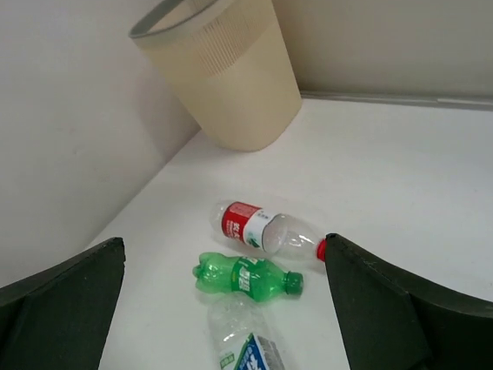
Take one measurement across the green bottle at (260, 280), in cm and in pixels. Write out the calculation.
Physical size ≈ 16.1 cm
Opposite edges: (193, 271), (302, 286)
Apparent size = √((302 − 193)² + (286 − 271)²) = 110 px
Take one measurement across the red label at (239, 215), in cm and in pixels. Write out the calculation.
Physical size ≈ 5.8 cm
Opposite edges: (229, 236), (245, 204)
Apparent size = √((245 − 229)² + (236 − 204)²) = 36 px
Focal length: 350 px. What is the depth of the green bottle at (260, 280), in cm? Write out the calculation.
Depth = focal length × physical size / apparent size = 350 × 16.1 / 110 = 51.2 cm
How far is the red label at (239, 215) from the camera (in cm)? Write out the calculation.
Depth = focal length × physical size / apparent size = 350 × 5.8 / 36 = 56.4 cm
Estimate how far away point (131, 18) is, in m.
0.761
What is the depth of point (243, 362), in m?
0.378
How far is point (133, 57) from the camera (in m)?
0.785
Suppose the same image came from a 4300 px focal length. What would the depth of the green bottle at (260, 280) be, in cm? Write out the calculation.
Depth = focal length × physical size / apparent size = 4300 × 16.1 / 110 = 629.4 cm
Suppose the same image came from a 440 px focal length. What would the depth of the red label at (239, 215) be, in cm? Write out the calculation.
Depth = focal length × physical size / apparent size = 440 × 5.8 / 36 = 70.9 cm
